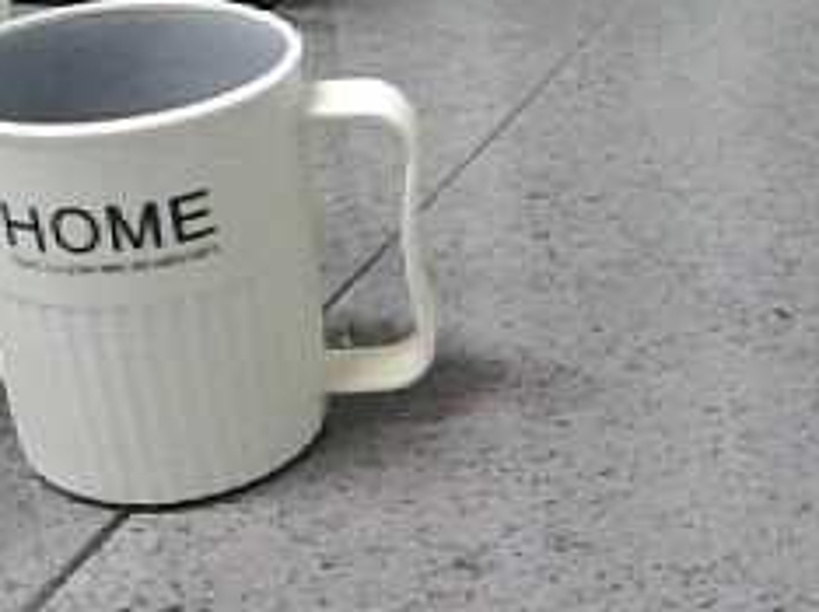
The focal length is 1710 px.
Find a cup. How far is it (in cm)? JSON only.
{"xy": [117, 138], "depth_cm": 33.7}
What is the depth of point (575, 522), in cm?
37.7
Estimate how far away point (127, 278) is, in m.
0.355
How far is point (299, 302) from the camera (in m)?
0.384
